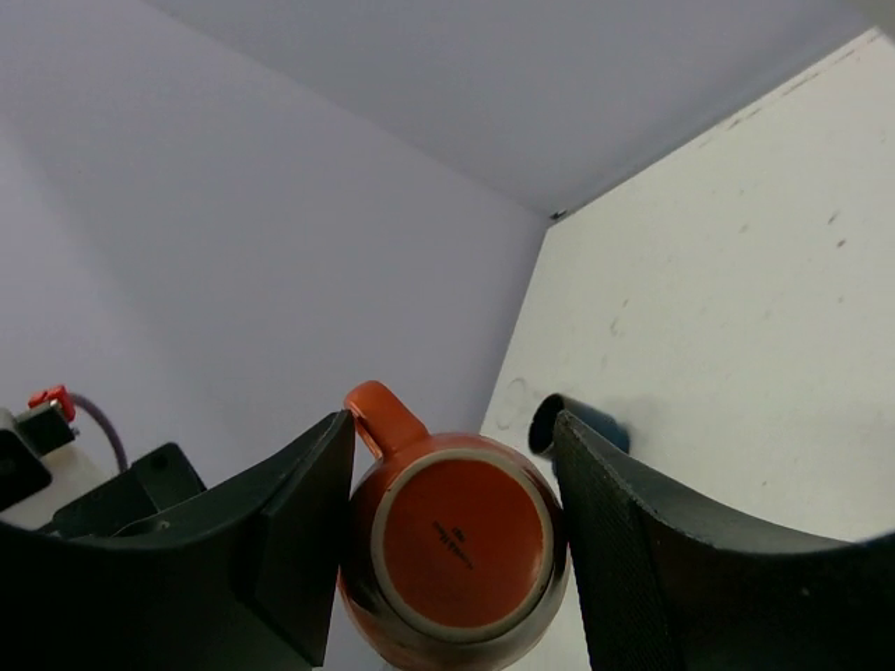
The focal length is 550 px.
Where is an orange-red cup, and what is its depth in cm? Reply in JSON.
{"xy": [452, 579], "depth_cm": 10.9}
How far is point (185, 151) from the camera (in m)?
0.823
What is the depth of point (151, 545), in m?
0.059
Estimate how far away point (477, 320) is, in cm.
95.7
